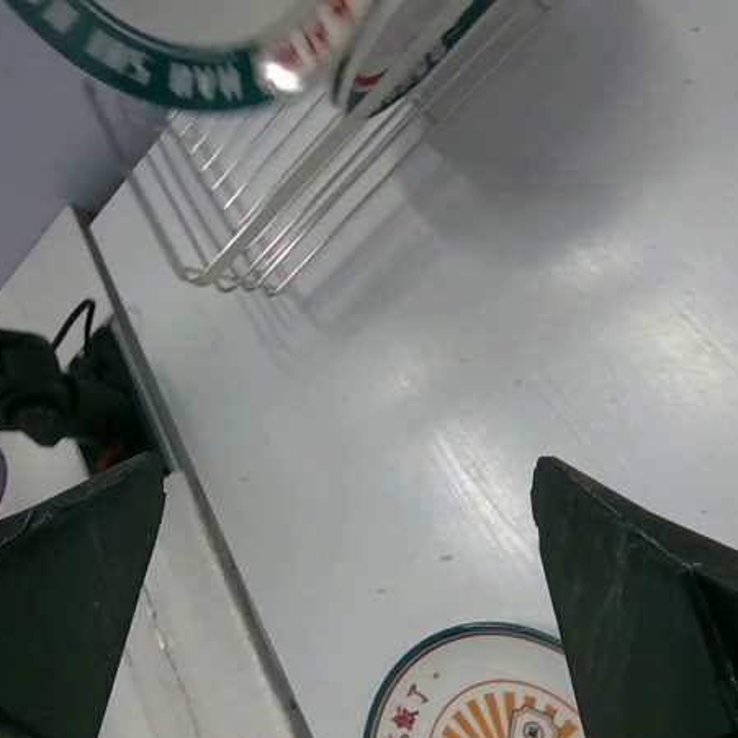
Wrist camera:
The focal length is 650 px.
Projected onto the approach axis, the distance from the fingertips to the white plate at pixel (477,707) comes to 1 inch.
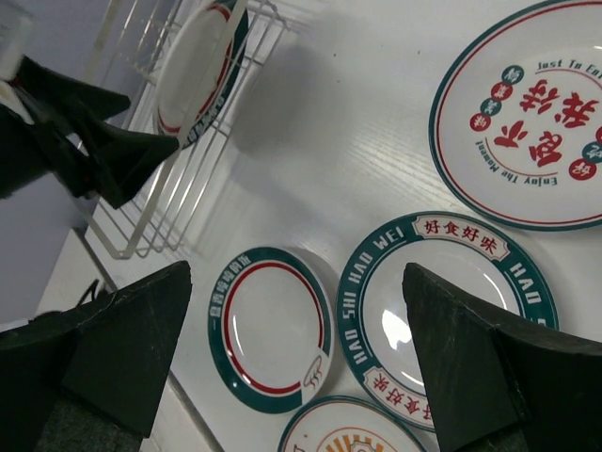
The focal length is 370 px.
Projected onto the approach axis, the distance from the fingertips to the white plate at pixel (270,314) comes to 5 inches.
